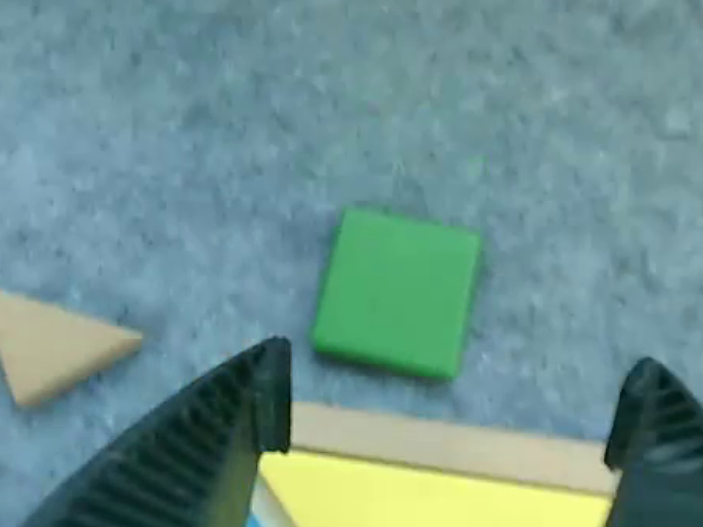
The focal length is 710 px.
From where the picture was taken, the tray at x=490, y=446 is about 15.7 cm away.
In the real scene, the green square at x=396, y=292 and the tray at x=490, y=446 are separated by 4.0 cm, point to point.
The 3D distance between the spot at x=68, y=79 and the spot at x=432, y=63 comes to 10.6 cm.
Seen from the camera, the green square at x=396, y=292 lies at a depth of 16.8 cm.
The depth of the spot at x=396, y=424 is 16.1 cm.
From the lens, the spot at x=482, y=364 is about 17.1 cm away.
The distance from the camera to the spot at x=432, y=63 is 19.6 cm.
